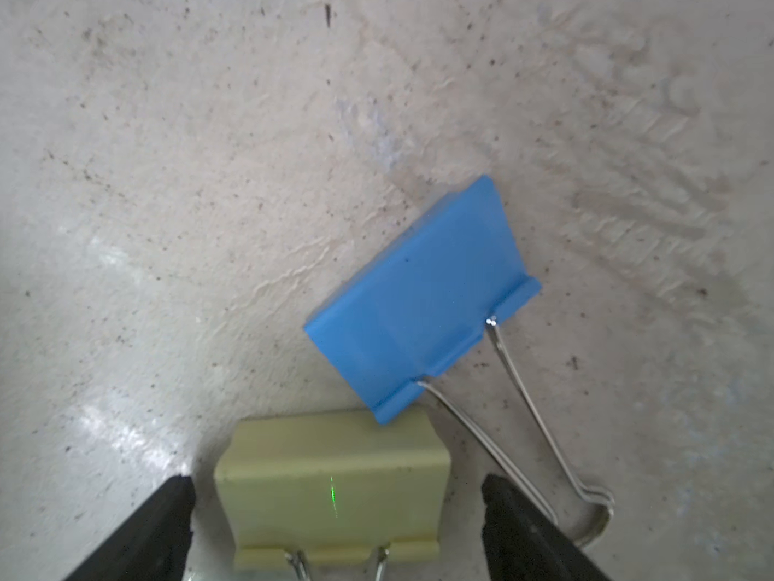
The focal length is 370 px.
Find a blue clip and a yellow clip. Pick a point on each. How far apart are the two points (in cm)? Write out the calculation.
Blue clip: pixel (422, 302), depth ≈ 8.6 cm
Yellow clip: pixel (303, 460), depth ≈ 8.4 cm
Offset in the image plane ≈ 4.4 cm
Depth offset = 8.6 - 8.4 = 0.2 cm
Total distance = √(offset in the image plane² + depth offset²) = √(4.4² + 0.2²) = 4.4 cm
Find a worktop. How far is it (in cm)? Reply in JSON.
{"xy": [104, 194], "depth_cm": 10.1}
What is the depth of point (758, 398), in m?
0.107
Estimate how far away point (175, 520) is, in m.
0.086
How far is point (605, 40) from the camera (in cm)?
10.6
